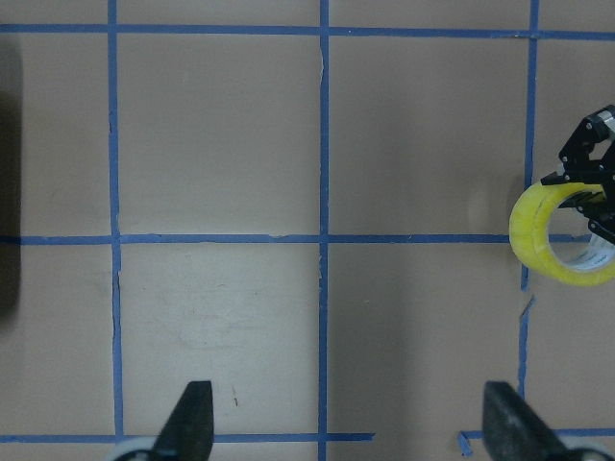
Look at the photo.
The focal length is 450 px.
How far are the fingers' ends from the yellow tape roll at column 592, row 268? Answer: 39.3 cm
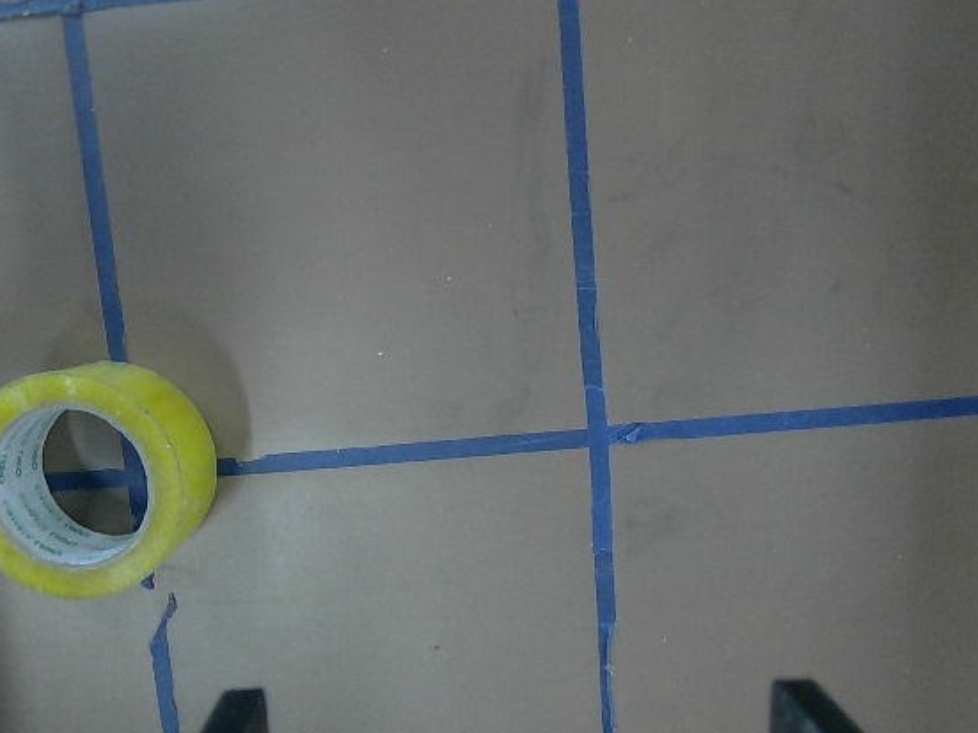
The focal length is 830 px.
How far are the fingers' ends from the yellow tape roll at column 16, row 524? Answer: 33.9 cm
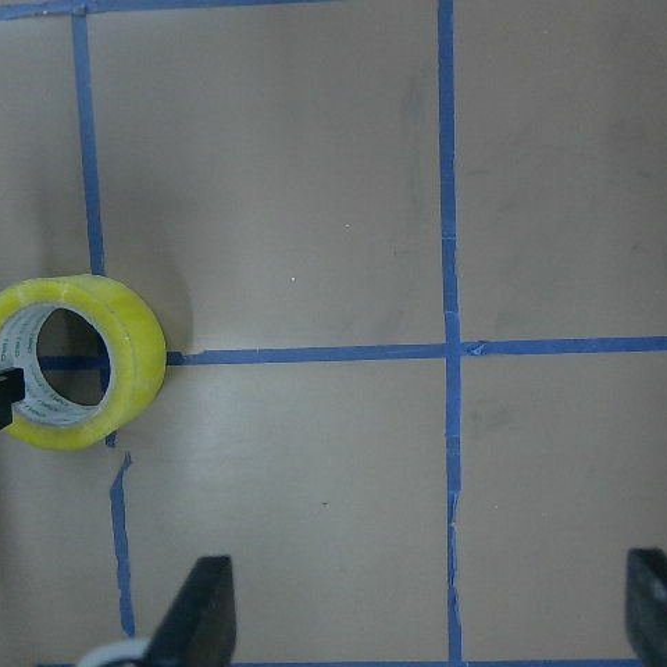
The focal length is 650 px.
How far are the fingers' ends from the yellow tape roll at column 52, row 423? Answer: 34.7 cm
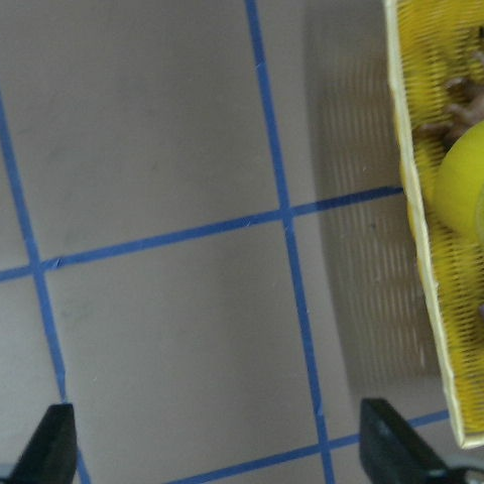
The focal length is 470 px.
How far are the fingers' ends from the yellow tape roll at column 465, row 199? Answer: 34.0 cm
